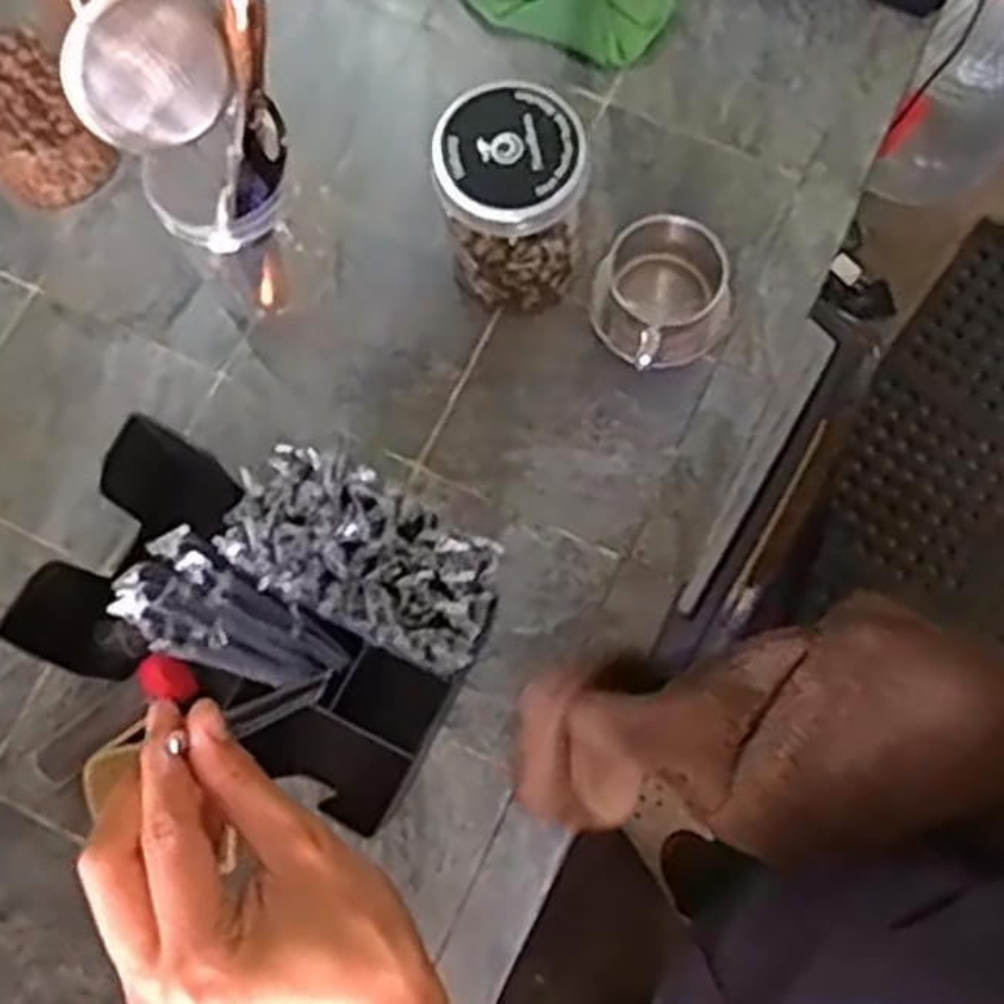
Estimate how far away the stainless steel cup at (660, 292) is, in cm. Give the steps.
Opposite edges: (660, 213), (660, 370)
Actual span ~ 10.1 cm
Apparent span = 370 - 213 = 157 px
Focal length ~ 1060 px
Distance from the camera = focal length * actual span / apparent span = 1060 * 10.1 / 157 = 68.2 cm
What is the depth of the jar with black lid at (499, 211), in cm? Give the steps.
Opposite edges: (509, 80), (509, 311)
Actual span ~ 14.4 cm
Apparent span = 311 - 80 = 231 px
Distance from the camera = focal length * actual span / apparent span = 1060 * 14.4 / 231 = 66.1 cm
